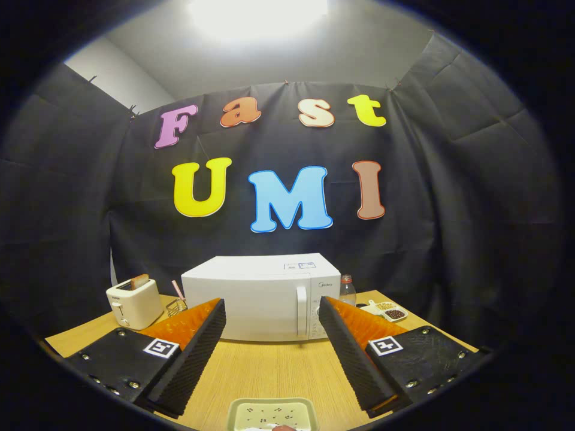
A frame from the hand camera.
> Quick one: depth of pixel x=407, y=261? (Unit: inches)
30.2 inches
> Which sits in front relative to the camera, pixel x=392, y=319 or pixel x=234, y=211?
Pixel x=392, y=319
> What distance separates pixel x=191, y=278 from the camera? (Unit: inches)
16.6 inches
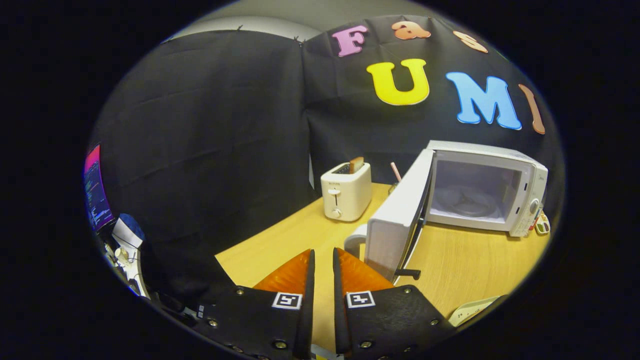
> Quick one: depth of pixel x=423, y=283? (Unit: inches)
8.8 inches
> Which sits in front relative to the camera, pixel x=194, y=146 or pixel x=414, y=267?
Pixel x=414, y=267
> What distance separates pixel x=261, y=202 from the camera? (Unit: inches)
32.7 inches
